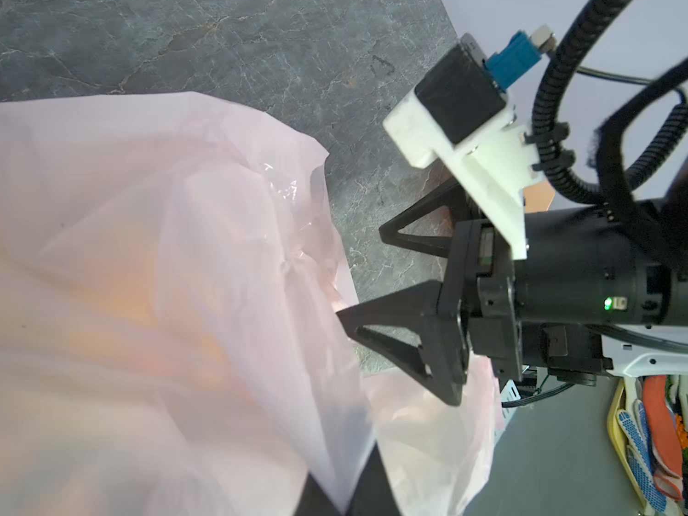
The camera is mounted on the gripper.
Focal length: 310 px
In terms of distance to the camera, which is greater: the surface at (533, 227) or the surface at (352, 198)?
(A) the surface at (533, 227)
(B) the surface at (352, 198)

B

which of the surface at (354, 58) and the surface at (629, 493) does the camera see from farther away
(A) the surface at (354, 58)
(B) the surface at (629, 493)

B

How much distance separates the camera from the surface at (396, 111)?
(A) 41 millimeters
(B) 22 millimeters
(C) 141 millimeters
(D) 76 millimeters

C

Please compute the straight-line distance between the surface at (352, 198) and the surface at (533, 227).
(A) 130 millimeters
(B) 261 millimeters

B

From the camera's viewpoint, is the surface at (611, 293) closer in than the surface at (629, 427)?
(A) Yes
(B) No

A

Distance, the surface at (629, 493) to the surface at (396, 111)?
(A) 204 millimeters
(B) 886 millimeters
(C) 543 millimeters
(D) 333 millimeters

B

